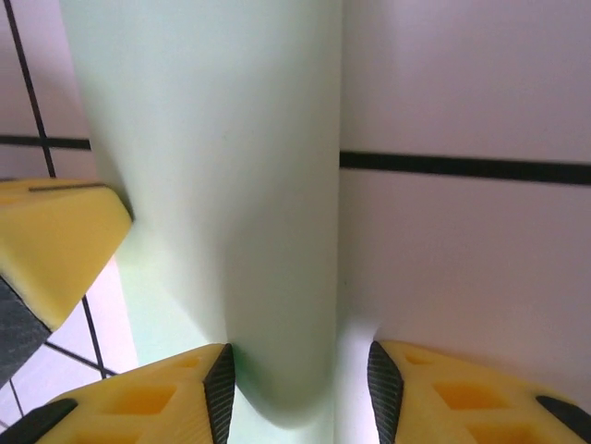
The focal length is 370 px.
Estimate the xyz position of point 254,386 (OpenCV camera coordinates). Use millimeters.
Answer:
(-12, 48, 110)

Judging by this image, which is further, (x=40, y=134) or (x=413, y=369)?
(x=40, y=134)

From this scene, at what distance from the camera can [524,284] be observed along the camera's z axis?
0.072 meters

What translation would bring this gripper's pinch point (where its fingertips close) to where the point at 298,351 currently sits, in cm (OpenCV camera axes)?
(-0.1, -0.1, 0.4)

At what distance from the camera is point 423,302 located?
0.083 meters

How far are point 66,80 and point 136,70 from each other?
0.033 meters

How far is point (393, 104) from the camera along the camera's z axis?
0.238 feet

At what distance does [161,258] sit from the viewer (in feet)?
0.382

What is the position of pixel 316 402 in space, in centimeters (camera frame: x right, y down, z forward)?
(0.6, 5.0, 10.3)

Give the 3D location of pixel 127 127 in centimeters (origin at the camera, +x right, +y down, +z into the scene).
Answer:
(-4.9, -2.9, 10.6)

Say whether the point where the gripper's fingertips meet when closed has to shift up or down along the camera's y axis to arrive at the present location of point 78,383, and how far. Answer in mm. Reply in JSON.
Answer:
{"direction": "down", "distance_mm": 44}

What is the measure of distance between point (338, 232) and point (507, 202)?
3.6cm

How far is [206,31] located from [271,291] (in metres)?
0.064

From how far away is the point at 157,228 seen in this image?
0.113 metres

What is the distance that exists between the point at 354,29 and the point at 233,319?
0.080m

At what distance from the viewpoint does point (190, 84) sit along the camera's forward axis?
0.090 metres

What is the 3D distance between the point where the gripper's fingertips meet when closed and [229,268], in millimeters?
31

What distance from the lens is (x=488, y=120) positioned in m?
0.066

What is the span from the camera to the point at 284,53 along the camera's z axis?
7.5cm

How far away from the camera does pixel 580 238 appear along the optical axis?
0.065m

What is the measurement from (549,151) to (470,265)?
0.026 metres

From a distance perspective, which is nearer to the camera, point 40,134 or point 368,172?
point 368,172

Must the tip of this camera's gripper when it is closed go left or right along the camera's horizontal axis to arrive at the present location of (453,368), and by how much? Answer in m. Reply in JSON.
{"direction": "right", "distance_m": 0.030}

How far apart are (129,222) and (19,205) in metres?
0.033

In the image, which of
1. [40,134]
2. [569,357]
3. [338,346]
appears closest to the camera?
[569,357]

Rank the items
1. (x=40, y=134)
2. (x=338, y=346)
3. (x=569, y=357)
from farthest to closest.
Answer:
(x=40, y=134)
(x=338, y=346)
(x=569, y=357)

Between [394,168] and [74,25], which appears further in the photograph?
[74,25]
